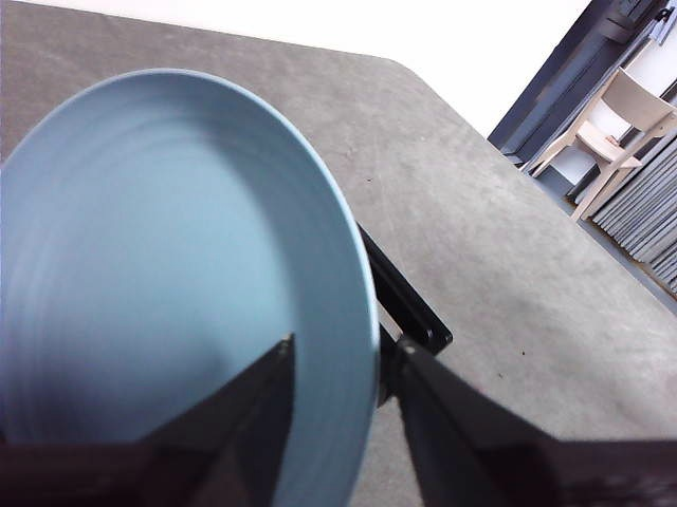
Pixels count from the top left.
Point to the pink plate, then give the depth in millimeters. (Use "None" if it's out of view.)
None
